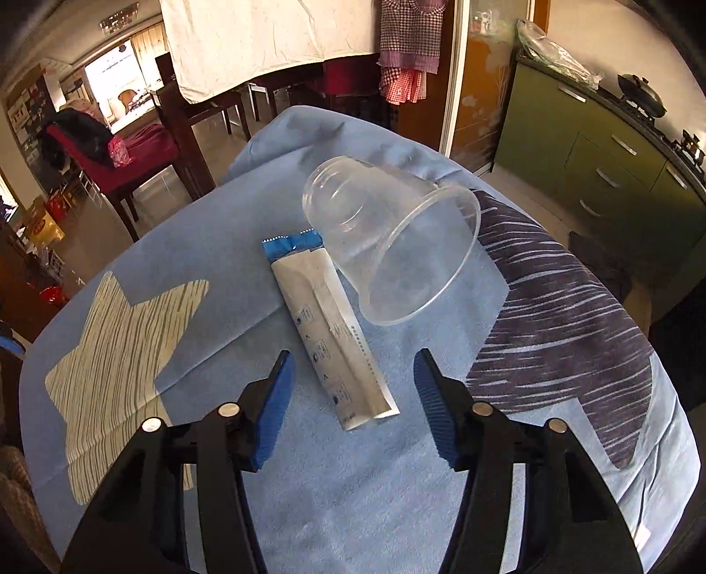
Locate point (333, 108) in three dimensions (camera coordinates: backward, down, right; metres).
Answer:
(-1.161, -0.930, -0.085)

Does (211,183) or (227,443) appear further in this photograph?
(211,183)

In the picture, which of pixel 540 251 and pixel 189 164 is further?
pixel 189 164

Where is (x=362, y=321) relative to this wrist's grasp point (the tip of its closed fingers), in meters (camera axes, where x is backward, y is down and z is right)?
(-0.017, -0.020, 0.006)

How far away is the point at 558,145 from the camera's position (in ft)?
3.00

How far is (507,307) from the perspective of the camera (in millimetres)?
141

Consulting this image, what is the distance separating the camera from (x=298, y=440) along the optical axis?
4.55 inches

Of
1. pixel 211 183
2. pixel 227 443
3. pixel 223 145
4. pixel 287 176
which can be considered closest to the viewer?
pixel 227 443

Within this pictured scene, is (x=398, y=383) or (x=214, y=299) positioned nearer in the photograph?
(x=398, y=383)

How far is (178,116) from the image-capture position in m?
0.92

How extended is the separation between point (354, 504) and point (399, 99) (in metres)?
1.21

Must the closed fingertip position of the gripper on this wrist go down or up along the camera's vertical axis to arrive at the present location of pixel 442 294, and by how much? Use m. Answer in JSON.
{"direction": "up", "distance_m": 0.035}

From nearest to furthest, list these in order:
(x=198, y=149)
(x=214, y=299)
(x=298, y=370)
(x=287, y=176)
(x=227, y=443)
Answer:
(x=227, y=443) < (x=298, y=370) < (x=214, y=299) < (x=287, y=176) < (x=198, y=149)

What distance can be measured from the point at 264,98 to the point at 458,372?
8.509ft

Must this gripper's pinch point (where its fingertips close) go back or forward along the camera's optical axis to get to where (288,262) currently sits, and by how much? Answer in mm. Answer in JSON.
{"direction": "forward", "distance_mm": 25}

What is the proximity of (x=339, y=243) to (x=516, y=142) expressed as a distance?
1.56 metres

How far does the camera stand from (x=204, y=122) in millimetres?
2251

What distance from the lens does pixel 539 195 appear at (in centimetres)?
120.5

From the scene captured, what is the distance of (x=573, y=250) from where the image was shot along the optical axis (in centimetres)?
106.0

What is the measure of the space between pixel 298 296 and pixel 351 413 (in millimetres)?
64

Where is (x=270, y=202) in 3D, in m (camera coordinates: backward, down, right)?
(-0.208, -0.073, -0.066)

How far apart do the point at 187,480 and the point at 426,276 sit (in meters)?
0.18

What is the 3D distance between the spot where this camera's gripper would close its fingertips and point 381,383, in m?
0.02

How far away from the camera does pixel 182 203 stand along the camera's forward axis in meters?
1.45

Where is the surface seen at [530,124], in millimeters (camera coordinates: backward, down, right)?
(-971, -857, 926)

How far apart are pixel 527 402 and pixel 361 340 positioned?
0.319 feet

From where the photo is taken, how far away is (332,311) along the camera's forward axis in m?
0.13
